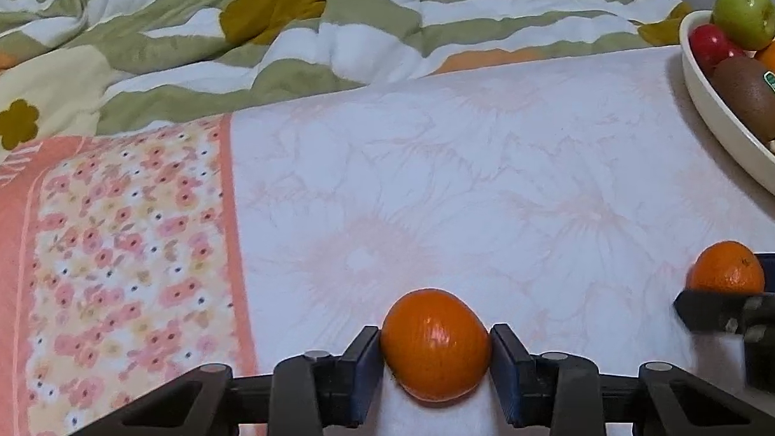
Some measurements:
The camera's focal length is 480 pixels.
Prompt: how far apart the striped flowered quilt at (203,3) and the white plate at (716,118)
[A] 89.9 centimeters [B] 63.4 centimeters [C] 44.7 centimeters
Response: [B] 63.4 centimeters

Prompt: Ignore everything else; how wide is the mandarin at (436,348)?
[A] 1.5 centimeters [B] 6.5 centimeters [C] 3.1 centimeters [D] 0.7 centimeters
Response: [C] 3.1 centimeters

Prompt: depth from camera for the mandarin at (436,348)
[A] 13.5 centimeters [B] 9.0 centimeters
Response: [A] 13.5 centimeters

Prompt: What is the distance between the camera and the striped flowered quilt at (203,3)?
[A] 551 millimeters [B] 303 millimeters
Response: [A] 551 millimeters

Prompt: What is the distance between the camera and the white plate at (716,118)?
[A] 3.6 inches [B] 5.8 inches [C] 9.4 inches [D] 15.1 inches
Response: [C] 9.4 inches

